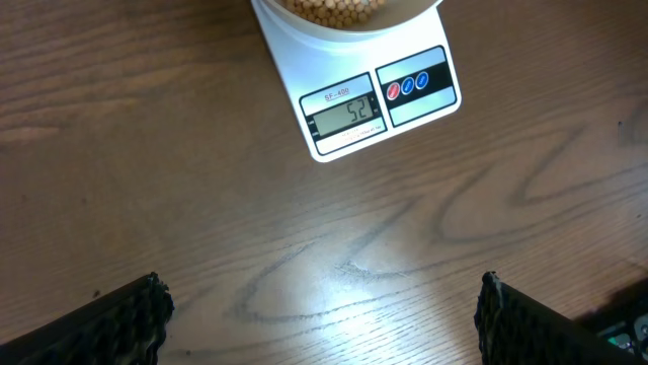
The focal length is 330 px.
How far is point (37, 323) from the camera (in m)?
0.293
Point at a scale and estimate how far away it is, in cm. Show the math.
Location: (372, 86)
Endpoints: (284, 83), (440, 22)
Size in the image = √((440 − 284)² + (83 − 22)²) = 168 px
Physical size ≈ 15.0 cm
Depth = focal length × physical size / size in the image = 330 × 15.0 / 168 = 29.5 cm
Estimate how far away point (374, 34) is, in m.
0.206
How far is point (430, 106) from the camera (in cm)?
30.3
